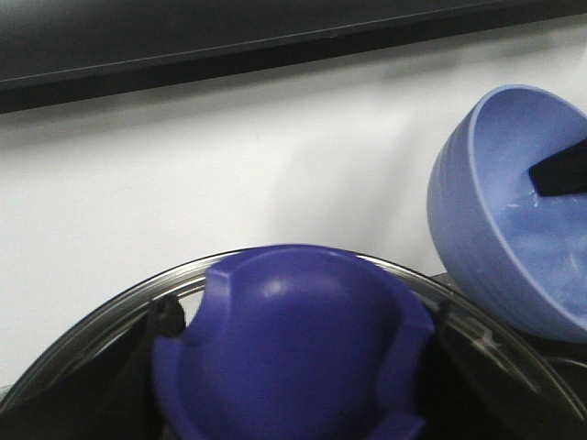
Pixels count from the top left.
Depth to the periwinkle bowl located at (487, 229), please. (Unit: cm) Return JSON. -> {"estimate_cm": 20.7}
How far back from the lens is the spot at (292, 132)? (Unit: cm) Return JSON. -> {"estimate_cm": 43.7}
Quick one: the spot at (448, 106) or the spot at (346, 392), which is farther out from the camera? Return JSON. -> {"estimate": "spot at (448, 106)"}
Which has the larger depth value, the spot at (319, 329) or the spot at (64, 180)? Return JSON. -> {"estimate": "spot at (64, 180)"}
